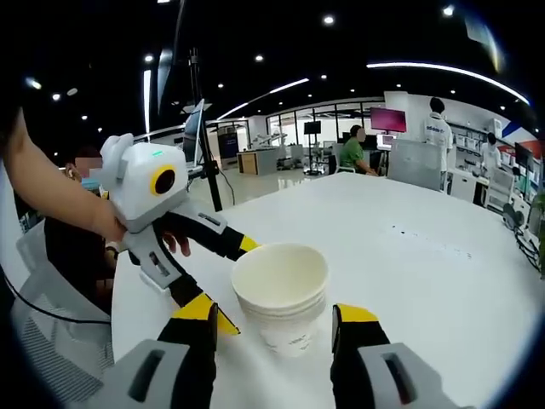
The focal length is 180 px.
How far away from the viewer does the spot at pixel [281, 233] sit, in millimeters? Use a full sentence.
From where the picture was taken, the spot at pixel [281, 233] is about 418 mm away.
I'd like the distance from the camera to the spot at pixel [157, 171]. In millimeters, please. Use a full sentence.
The spot at pixel [157, 171] sits 121 mm from the camera.
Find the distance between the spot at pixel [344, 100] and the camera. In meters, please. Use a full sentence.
In camera coordinates, the spot at pixel [344, 100] has a depth of 4.375 m.
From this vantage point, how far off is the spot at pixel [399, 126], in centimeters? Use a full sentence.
The z-distance from the camera to the spot at pixel [399, 126] is 198.2 cm.
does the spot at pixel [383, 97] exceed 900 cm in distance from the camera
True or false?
false
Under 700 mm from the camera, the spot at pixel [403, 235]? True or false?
true
